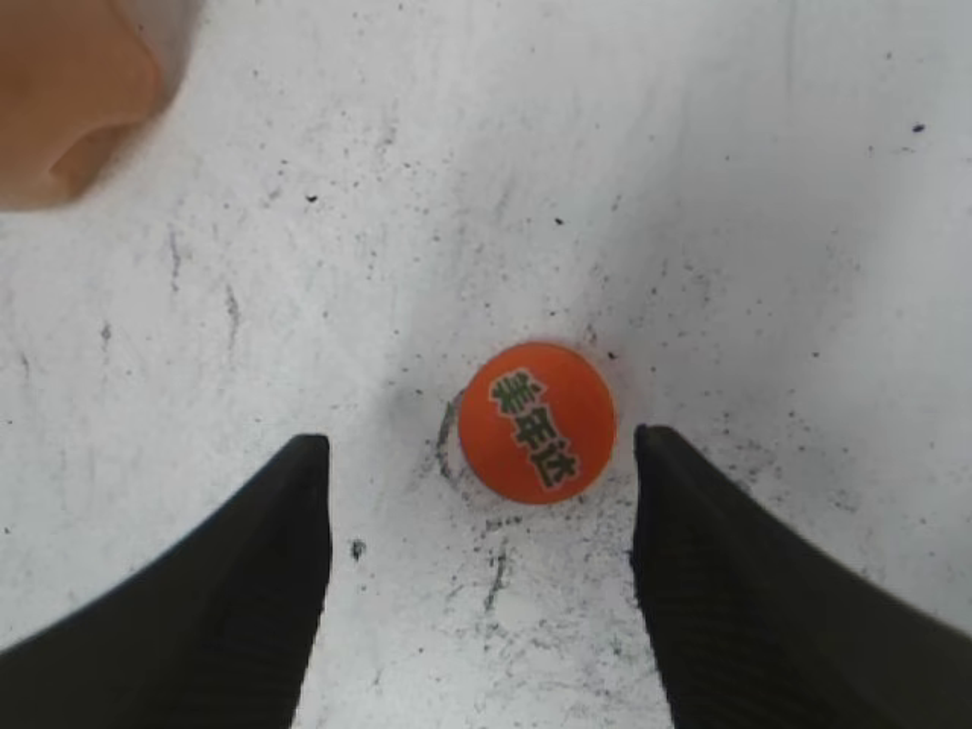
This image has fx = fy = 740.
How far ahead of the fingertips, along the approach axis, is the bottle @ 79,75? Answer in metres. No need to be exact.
Approx. 0.03 metres.

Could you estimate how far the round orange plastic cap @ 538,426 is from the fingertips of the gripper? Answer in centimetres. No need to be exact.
It measures 2 centimetres.

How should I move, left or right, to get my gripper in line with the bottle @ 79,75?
Left for the bottle @ 79,75.

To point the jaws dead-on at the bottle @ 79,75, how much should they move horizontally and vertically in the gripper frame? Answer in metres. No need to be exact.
It's 0.07 metres left and 0.06 metres up.

